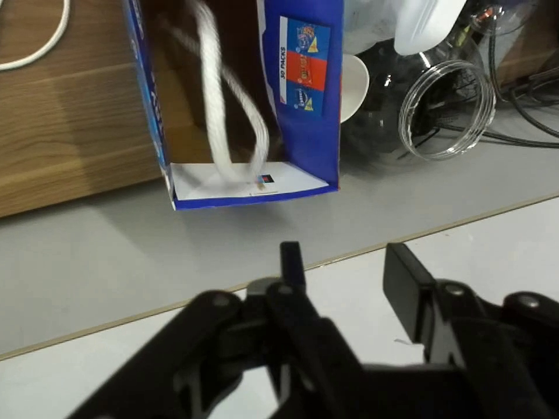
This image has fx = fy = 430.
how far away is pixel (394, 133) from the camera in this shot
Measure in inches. 22.0 in.
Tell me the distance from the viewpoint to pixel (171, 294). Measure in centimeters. 44.0 cm.
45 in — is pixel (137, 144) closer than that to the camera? Yes.
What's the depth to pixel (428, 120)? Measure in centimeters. 61.5 cm.
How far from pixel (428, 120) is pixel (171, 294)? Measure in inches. 16.8 in.
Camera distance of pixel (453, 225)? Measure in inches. 19.6 in.
